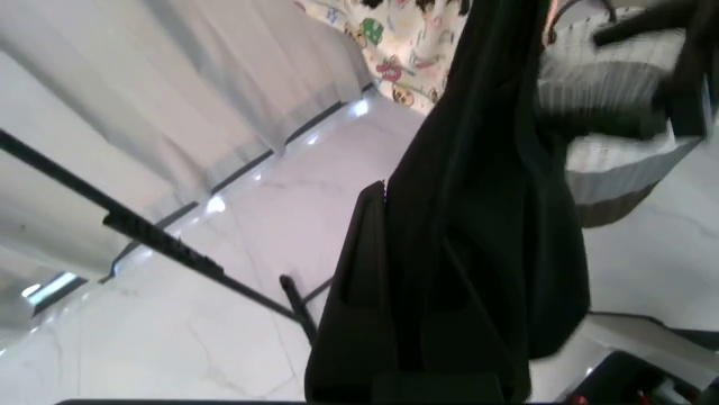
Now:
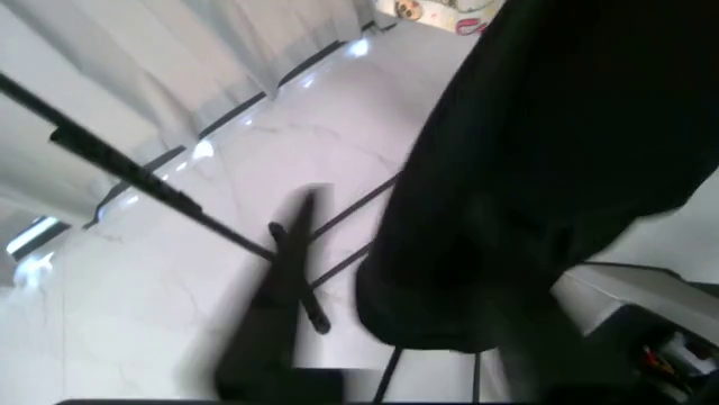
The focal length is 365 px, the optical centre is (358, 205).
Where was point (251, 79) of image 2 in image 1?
[259, 139]
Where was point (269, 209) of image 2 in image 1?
[280, 263]
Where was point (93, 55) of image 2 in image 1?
[119, 126]
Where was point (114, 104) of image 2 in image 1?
[134, 167]
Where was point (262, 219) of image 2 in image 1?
[274, 273]
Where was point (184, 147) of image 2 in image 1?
[198, 203]
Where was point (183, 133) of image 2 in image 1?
[197, 189]
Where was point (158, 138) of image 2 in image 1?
[174, 195]
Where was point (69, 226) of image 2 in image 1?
[86, 281]
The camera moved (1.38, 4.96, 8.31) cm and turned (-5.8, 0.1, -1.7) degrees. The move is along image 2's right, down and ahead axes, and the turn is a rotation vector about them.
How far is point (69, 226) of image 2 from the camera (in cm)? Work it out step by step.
In image 1: (86, 281)
Lens distortion: small
Corrected for the turn = (86, 281) rotated by (5.8, -0.1, 1.7) degrees = (87, 235)
Shift in x = 87 - 69 = 18 px
Pixels from centre = 87 - 358 = -271 px
Depth = (focal length × move right - pixels from centre × move ahead) / shift = (365 × 1.38 - (-271) × 8.31) / 18 = (503.7 - (-2252.01)) / 18 = 2755.71 / 18 = 153.1 cm
